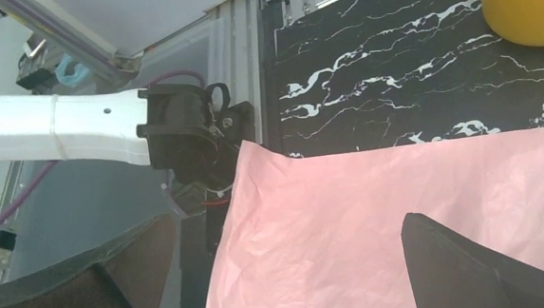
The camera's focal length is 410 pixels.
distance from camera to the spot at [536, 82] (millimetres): 375
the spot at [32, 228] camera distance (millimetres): 713
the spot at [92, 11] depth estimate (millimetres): 693
